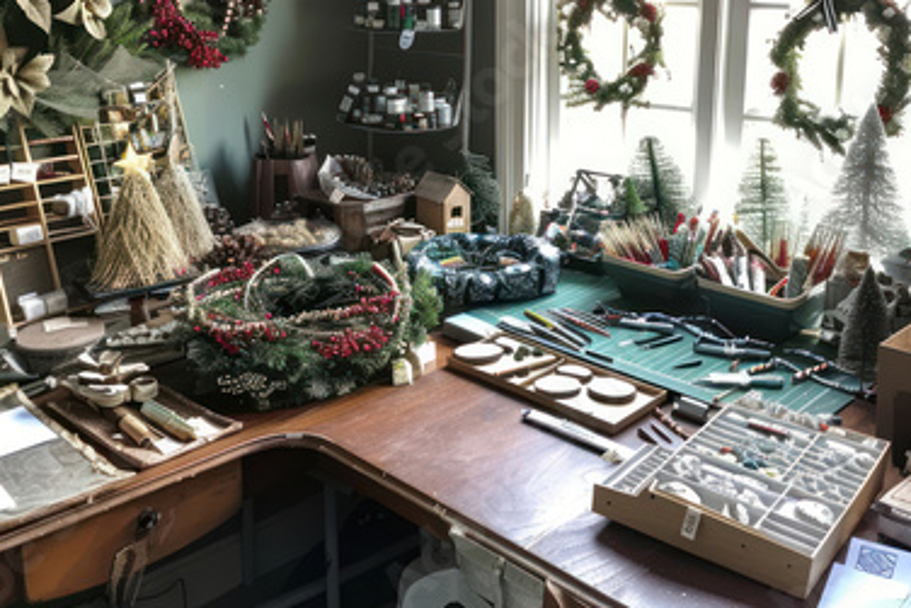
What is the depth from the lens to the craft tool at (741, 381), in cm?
211.9
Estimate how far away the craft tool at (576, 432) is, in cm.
191.7
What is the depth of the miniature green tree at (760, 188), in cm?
264.1
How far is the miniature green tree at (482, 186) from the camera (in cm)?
321.7
